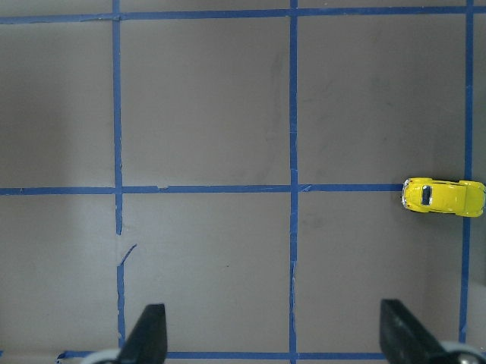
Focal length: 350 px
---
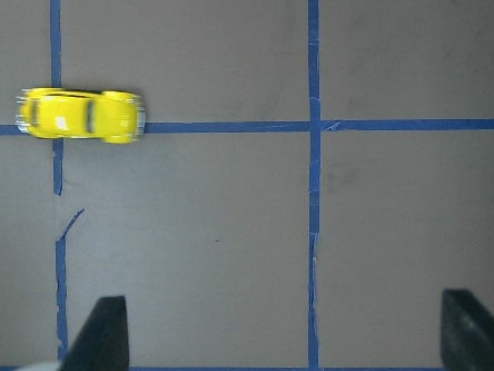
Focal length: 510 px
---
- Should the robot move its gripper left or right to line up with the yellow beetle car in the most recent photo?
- Left.
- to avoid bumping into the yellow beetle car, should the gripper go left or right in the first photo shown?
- Left.
